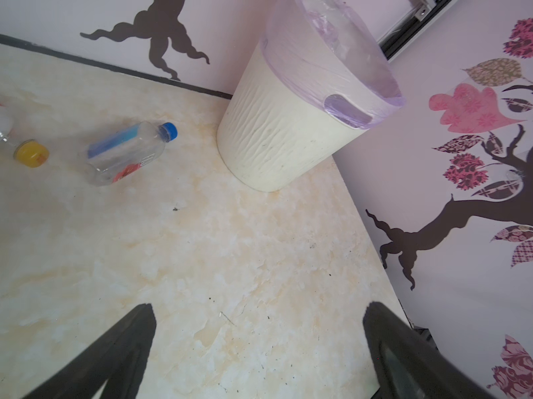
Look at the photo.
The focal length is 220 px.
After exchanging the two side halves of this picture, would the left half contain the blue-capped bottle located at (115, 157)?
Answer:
no
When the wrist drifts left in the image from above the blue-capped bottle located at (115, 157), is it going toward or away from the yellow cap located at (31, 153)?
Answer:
toward
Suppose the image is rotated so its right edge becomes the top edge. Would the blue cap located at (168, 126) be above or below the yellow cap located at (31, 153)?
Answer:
above
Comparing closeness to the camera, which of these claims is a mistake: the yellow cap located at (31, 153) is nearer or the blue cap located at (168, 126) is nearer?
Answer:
the blue cap is nearer
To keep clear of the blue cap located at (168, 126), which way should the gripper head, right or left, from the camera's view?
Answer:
right
